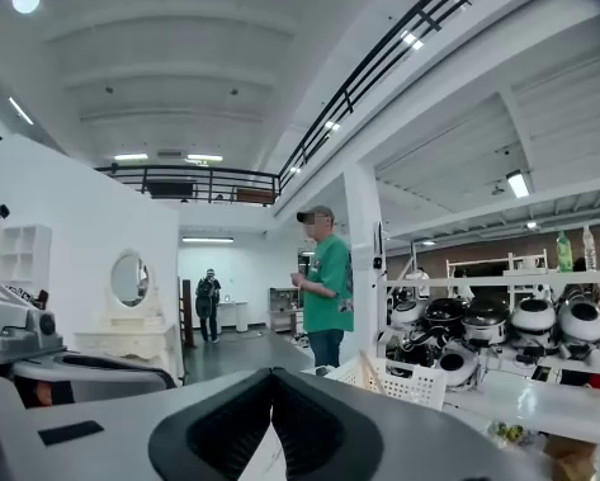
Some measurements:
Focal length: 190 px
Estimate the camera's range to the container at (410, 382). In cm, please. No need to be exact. ~39 cm
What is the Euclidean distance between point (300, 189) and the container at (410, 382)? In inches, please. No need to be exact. ~113 in
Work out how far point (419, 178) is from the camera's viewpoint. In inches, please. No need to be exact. ~106 in
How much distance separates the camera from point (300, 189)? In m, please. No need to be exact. ~3.00 m
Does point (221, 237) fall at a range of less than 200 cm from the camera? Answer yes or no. No
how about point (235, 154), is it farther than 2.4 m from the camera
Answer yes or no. Yes
